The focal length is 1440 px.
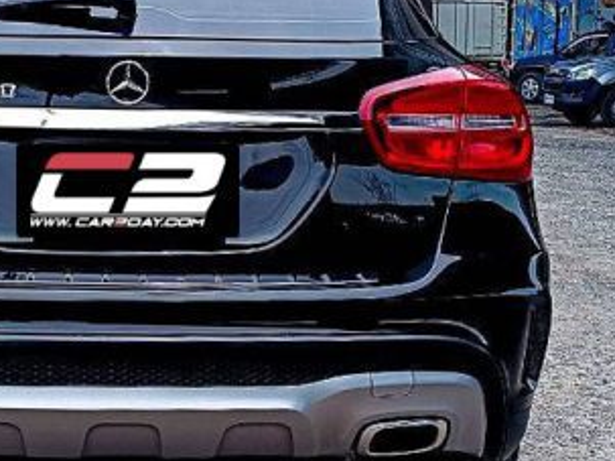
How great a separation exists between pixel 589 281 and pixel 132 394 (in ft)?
18.6

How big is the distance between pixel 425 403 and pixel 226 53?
2.66ft

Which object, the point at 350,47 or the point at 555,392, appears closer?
the point at 350,47

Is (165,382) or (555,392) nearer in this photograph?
(165,382)

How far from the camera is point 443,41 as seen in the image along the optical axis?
11.2 ft

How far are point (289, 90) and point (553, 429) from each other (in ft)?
7.60

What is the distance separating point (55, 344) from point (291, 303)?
0.48 metres

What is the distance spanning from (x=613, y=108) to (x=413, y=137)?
67.9 ft

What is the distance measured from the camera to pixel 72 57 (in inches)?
113

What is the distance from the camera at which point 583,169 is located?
15.3 m

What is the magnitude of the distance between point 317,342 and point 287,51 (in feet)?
1.98

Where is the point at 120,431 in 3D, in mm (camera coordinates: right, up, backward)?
(-366, -394, -2801)

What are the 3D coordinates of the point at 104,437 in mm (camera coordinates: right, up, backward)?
(-399, -408, -2811)

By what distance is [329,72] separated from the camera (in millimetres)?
3003

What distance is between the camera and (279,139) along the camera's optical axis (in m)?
2.93

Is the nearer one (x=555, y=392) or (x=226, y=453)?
(x=226, y=453)

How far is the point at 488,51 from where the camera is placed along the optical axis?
39174 millimetres

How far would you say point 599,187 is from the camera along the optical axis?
43.9 feet

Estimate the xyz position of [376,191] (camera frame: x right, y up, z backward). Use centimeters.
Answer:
(14, 8, -299)

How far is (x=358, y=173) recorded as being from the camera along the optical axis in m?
2.98

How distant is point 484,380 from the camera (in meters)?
3.03
